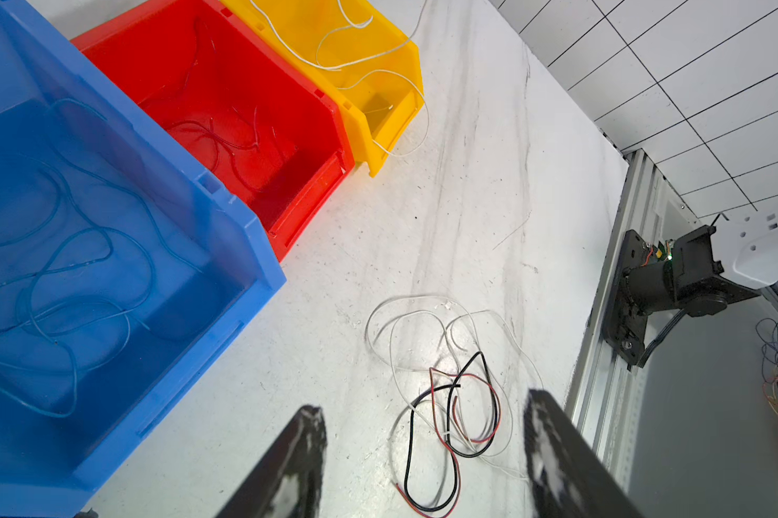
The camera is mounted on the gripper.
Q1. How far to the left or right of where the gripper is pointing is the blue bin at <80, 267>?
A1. left: 22.2 cm

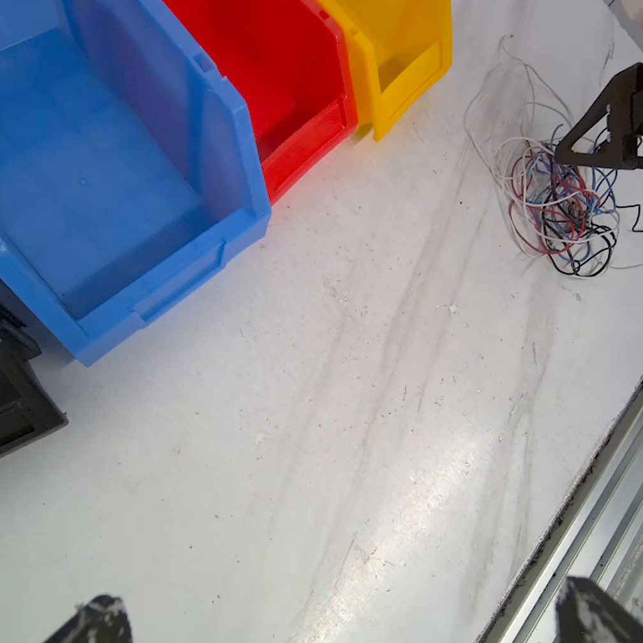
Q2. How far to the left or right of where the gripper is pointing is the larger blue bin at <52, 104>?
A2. left: 19.5 cm

